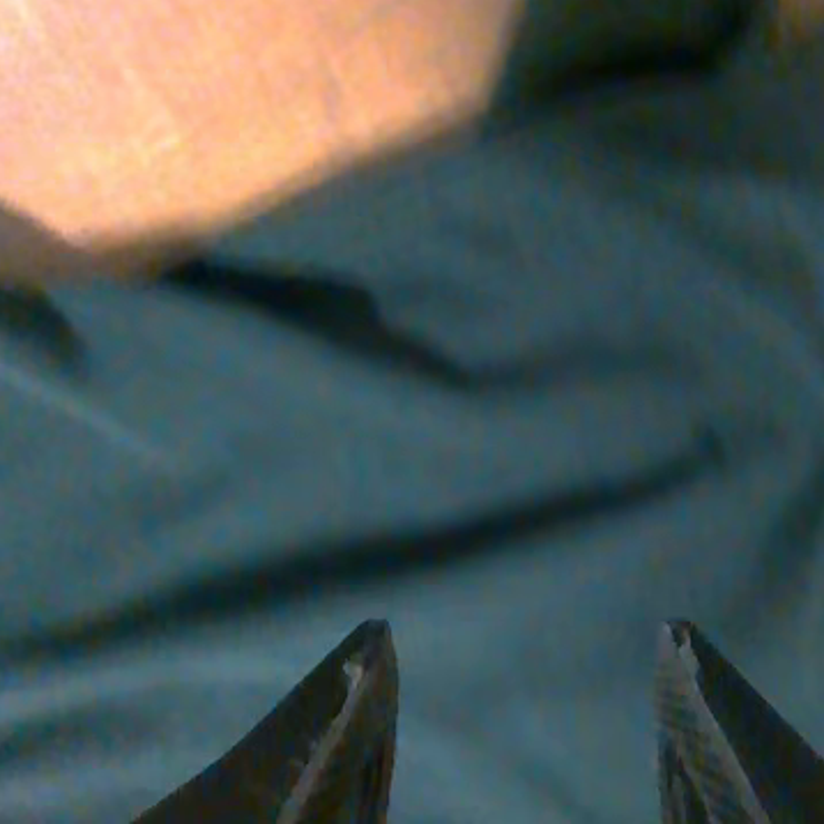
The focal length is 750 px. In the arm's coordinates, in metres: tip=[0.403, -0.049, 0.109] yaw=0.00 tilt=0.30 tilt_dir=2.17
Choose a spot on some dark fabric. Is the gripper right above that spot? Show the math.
Dark fabric: pixel (597, 383)
Going straight down, the gripper lands at: (602, 454)
Gap right in the image ≈ -0.002 m
Gap up in the image ≈ 0.020 m
Image right, in the arm's axes = (cos(yaw), sin(yaw)) = (cos(0.00), sin(0.00)) = (1.000, 0.000)
Image up, in the arm's axes = (-sin(yaw), cos(yaw)) = (0.000, 1.000)
Move = gap right × image right + gap up × image up = -0.002 × (1.000, 0.000) + 0.020 × (0.000, 1.000) = (-0.002, 0.020) m
Target = tip + move = (0.403, -0.049) + (-0.002, 0.020) = (0.401, -0.029) m
Distance to move = √((-0.002)² + 0.020²) = 0.02010 m
Lined up (within 0.02 m)? 0.02010 ≥ 0.02, so no
